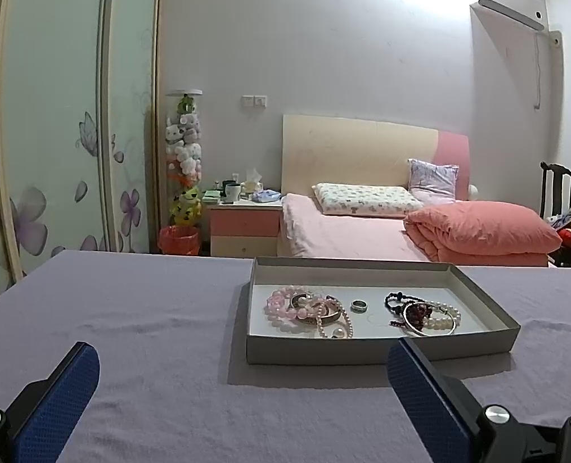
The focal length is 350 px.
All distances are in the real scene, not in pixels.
- point-to-point distance the spot at pixel (x=287, y=290)–the spot at pixel (x=490, y=94): 2.82 meters.
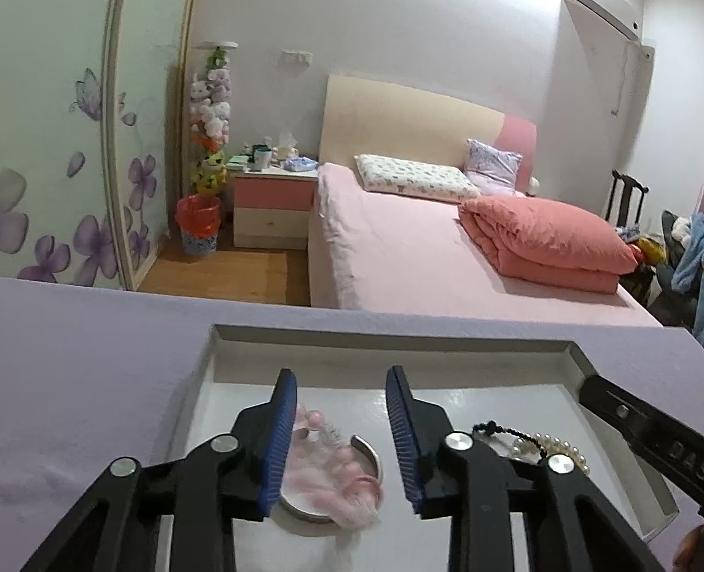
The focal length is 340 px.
- point-to-point distance the spot at pixel (x=100, y=308)–the spot at pixel (x=372, y=185): 1.51 meters.
